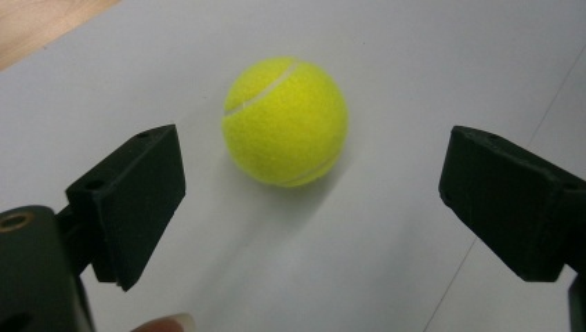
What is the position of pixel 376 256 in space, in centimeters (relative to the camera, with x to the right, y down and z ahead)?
(4.7, 5.1, 17.0)

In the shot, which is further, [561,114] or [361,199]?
[561,114]

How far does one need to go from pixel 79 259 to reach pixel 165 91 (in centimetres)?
15.7

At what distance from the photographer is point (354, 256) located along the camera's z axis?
0.169 m

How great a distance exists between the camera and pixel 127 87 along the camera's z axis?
7.81 inches

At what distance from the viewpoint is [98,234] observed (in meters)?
0.065

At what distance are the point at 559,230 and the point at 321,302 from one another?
4.64 inches

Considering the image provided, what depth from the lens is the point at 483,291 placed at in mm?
168

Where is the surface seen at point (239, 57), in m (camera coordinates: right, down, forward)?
(-0.038, -0.078, 0.215)

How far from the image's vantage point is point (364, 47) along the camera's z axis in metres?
0.230

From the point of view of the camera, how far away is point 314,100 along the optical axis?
0.437 ft

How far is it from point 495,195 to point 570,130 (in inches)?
8.24

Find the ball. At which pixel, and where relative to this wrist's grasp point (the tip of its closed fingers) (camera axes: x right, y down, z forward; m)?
(285,121), offset (-0.008, -0.015, 0.021)

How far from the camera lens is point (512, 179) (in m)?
0.072

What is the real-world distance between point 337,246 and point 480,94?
0.527 ft

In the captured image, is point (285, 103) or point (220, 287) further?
point (220, 287)

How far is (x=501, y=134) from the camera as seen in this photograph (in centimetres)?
21.1

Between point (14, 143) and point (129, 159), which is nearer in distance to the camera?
point (129, 159)
